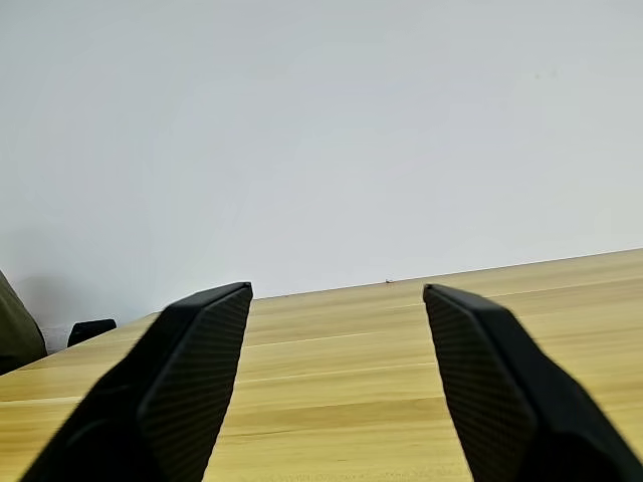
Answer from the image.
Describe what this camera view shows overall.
Two dark, ridged gripper fingers reach in from the bottom of the view over a light wood-grain surface. A plain, pale wall fills the background. At the left edge there are a dark olive-brown item and a small black object, both only partly visible.
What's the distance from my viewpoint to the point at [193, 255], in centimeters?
79.7 centimeters
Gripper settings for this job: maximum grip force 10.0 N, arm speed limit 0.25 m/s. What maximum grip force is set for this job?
The maximum grip force is set to 10.0 N.
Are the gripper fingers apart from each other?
Yes, they are open.
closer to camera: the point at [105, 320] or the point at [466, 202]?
the point at [466, 202]
